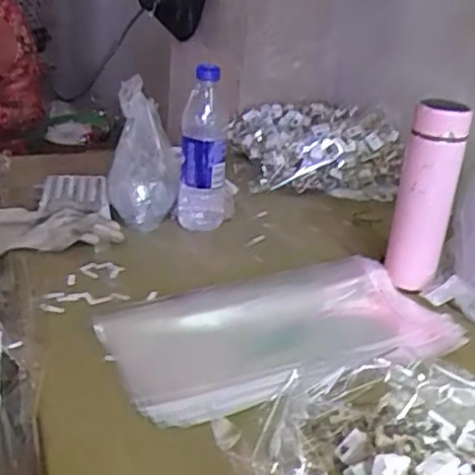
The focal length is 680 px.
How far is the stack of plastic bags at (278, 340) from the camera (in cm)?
71.0
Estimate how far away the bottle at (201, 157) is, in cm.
91.8
